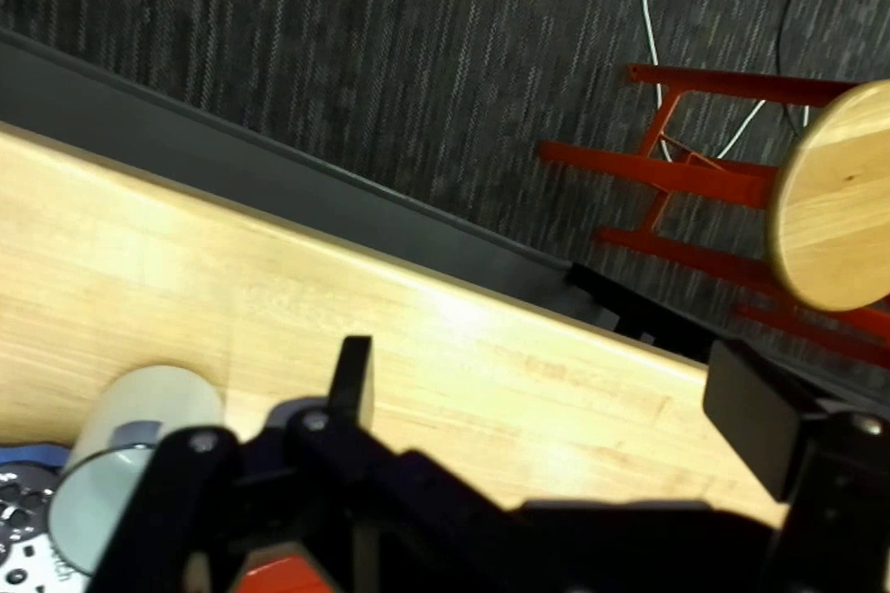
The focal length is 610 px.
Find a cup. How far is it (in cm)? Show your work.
Location: (160, 400)
Endpoints: (51, 536), (192, 372)
Apparent span = sqrt((192 - 51)^2 + (536 - 372)^2) = 216 px
Physical span: about 10.4 cm
Depth = focal length * physical span / apparent span = 610 * 10.4 / 216 = 29.4 cm
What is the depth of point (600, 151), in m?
1.238
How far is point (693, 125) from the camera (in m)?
1.492
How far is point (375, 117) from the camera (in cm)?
131.4
